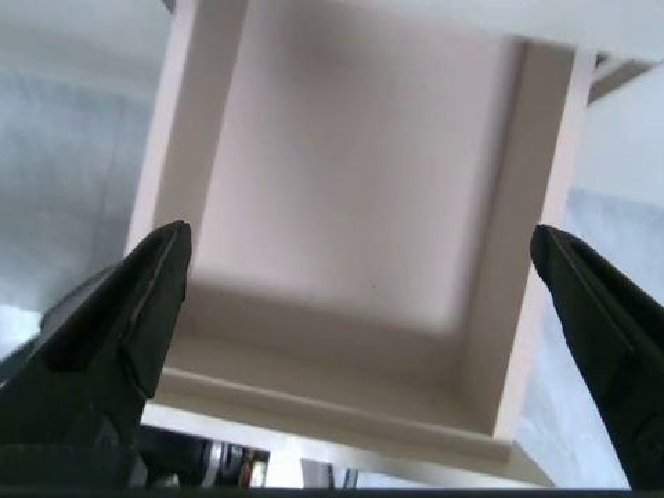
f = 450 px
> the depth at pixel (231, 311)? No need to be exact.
20 in.
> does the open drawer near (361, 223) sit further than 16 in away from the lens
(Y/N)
Y.
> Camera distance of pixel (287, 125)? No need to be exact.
20 in.
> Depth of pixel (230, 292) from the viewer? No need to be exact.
20 in.
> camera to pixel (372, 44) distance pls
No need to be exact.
20 in.
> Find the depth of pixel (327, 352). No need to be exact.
20 in.
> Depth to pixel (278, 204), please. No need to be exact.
20 in.
